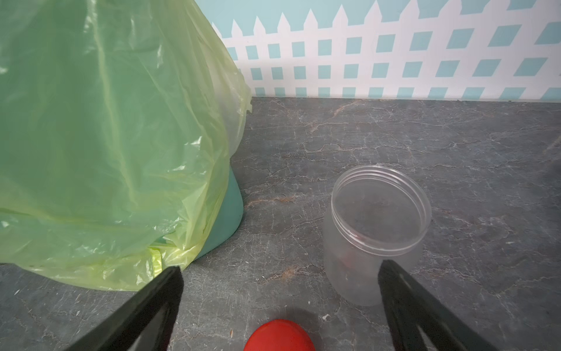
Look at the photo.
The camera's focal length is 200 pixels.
Depth-wise, along the approach, the red lid near (279, 334) lies in front of the fingers by 3 centimeters.
In the wrist camera image, pointing straight at the red lid near (279, 334) requires the gripper to move down.
